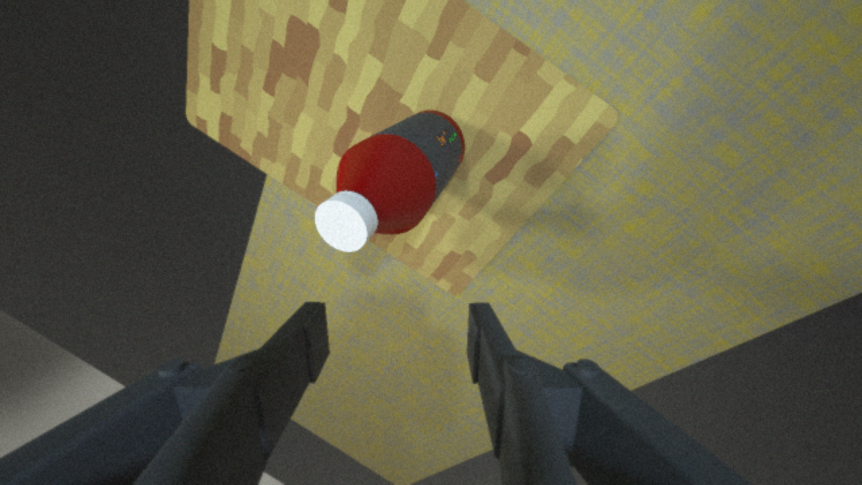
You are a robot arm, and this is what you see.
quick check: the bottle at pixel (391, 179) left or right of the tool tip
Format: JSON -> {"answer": "left"}
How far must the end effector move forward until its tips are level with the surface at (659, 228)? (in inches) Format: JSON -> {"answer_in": 7.0}
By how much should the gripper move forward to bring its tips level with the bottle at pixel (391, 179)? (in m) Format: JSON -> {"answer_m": 0.085}
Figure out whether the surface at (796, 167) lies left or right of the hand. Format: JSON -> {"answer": "right"}
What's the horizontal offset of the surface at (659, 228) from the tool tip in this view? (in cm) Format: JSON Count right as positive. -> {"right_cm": 22.0}
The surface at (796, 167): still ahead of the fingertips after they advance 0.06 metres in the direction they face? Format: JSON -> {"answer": true}
